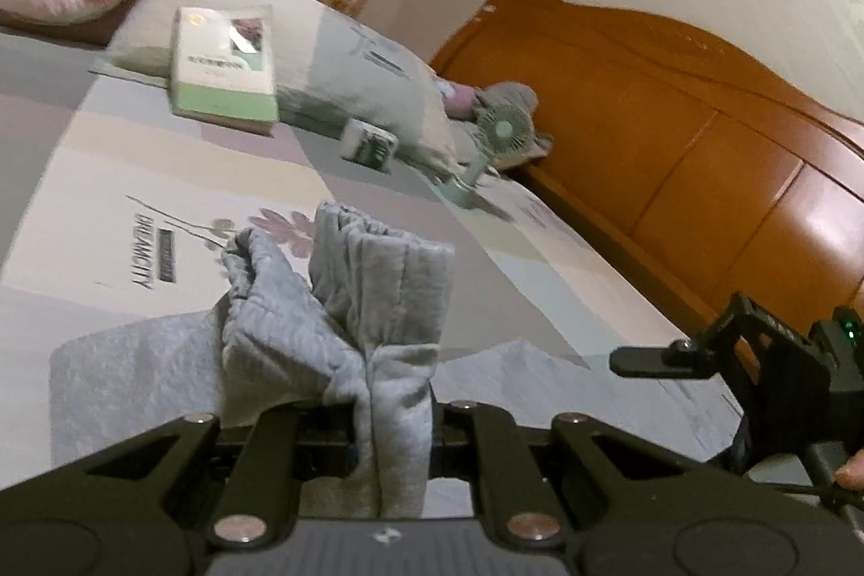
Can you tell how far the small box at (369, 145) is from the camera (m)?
0.793 m
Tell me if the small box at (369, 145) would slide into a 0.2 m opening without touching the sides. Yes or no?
yes
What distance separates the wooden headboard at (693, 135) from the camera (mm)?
993 mm
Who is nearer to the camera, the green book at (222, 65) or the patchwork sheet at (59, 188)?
the patchwork sheet
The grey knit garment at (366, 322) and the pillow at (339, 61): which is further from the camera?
the pillow
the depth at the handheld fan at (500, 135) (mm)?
854 mm
